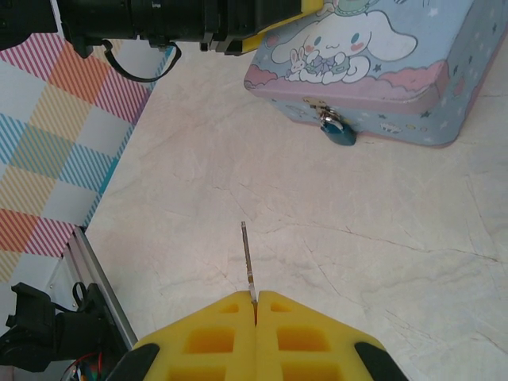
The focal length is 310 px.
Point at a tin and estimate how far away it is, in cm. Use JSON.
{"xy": [398, 71], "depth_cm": 18.8}
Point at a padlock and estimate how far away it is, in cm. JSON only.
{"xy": [337, 130], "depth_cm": 27.0}
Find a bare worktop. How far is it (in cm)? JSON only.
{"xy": [381, 254], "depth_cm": 23.6}
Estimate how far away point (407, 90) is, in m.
0.181
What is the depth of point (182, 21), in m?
0.245
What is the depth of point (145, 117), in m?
0.625
